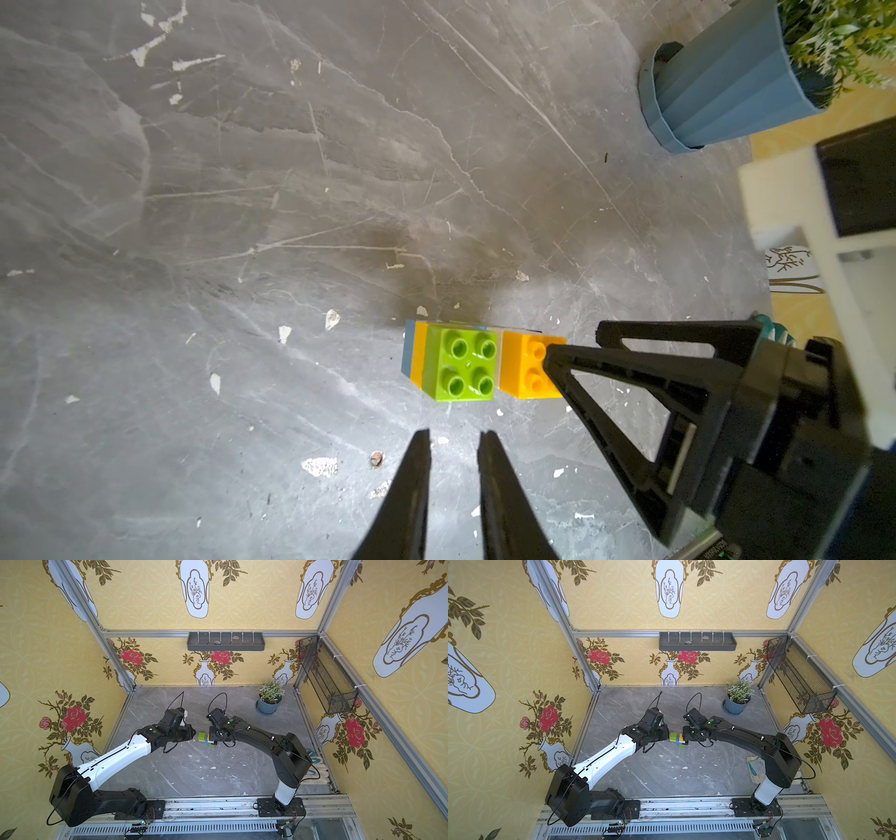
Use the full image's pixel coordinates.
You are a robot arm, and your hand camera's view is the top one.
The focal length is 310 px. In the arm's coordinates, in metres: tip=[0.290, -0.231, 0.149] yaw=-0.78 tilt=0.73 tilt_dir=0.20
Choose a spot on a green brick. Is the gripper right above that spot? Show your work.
Green brick: at (459, 363)
Going straight down, the gripper lands at: (362, 372)
Error right in the image: about 0.035 m
Error up in the image: about 0.013 m
Image right, in the arm's axes = (cos(yaw), sin(yaw)) = (cos(-0.78), sin(-0.78)) = (0.711, -0.703)
Image up, in the arm's axes = (-sin(yaw), cos(yaw)) = (0.703, 0.711)
Move = error right * image right + error up * image up = 0.035 * (0.711, -0.703) + 0.013 * (0.703, 0.711) = (0.034, -0.015) m
Target = tip + move = (0.290, -0.231) + (0.034, -0.015) = (0.324, -0.246) m
Distance to move = sqrt(0.034^2 + (-0.015)^2) = 0.037 m
Lined up (within 0.02 m)? 0.037 >= 0.02, so no
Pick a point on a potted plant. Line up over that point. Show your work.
Potted plant: at (717, 86)
Going straight down, the gripper lands at: (362, 372)
Error right in the image: about 0.342 m
Error up in the image: about 0.257 m
Image right, in the arm's axes = (cos(yaw), sin(yaw)) = (cos(-0.78), sin(-0.78)) = (0.711, -0.703)
Image up, in the arm's axes = (-sin(yaw), cos(yaw)) = (0.703, 0.711)
Move = error right * image right + error up * image up = 0.342 * (0.711, -0.703) + 0.257 * (0.703, 0.711) = (0.424, -0.058) m
Target = tip + move = (0.290, -0.231) + (0.424, -0.058) = (0.714, -0.289) m
Distance to move = sqrt(0.424^2 + (-0.058)^2) = 0.428 m
Already lined up (within 0.02 m)? 0.428 >= 0.02, so no
